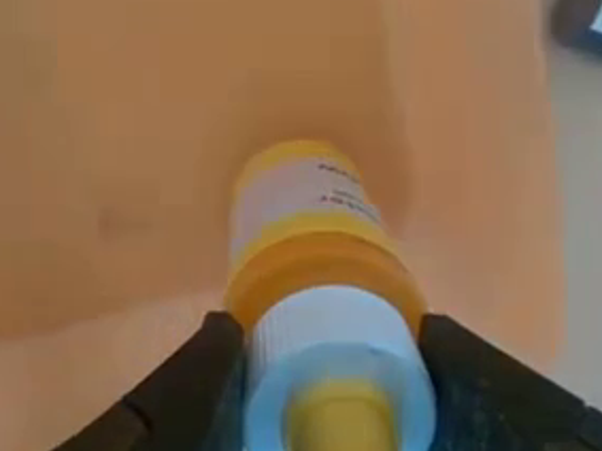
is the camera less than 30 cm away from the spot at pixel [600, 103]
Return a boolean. true
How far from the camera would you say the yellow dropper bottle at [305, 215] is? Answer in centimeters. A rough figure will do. 12
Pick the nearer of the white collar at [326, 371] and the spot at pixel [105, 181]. white collar at [326, 371]
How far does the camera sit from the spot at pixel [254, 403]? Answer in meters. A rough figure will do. 0.09
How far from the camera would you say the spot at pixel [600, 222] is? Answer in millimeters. 200
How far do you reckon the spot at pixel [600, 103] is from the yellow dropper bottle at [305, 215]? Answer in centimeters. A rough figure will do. 11
